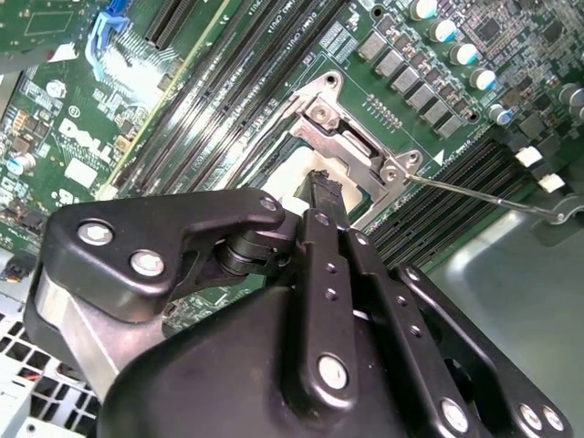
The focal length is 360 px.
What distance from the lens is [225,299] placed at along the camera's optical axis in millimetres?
227

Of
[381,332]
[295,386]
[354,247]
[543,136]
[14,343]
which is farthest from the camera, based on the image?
[14,343]

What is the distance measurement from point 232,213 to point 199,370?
0.05 m

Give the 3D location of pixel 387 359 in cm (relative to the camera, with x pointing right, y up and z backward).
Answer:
(2.2, -3.3, -8.2)

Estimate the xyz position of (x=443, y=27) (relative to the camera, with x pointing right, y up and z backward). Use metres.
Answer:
(0.060, 0.075, -0.142)

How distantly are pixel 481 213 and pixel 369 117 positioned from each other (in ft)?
0.27

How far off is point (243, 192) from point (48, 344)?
64 mm

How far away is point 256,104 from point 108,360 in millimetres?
127

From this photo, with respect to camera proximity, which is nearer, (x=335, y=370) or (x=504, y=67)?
(x=335, y=370)

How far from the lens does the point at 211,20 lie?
0.480 feet

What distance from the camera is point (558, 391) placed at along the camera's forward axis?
135 mm

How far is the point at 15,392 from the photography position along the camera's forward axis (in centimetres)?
21.5

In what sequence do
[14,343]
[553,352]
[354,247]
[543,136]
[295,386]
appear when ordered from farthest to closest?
[14,343] → [543,136] → [553,352] → [354,247] → [295,386]

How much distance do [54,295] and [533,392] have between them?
114 millimetres

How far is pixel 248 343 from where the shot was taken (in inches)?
2.76

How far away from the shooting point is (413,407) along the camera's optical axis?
0.07 meters

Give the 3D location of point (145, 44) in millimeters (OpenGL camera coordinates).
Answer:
(-62, 73, -152)

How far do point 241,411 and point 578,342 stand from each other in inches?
5.75

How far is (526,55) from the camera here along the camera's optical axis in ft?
0.51

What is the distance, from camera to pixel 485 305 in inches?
7.04

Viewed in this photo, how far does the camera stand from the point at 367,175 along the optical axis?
0.17 meters

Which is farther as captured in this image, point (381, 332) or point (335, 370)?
point (381, 332)

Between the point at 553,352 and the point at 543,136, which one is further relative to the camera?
the point at 543,136
